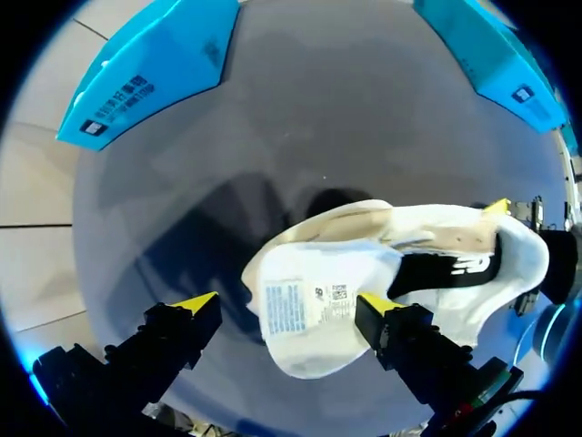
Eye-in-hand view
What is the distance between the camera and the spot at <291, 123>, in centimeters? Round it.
Approximately 19 cm.
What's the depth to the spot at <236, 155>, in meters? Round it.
Maybe 0.20 m.
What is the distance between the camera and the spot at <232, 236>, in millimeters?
It's 199 mm away.
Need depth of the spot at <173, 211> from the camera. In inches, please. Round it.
The spot at <173, 211> sits about 8 in away.
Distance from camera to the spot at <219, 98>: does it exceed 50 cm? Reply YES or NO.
NO
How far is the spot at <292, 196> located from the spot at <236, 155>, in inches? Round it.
Approximately 3 in.
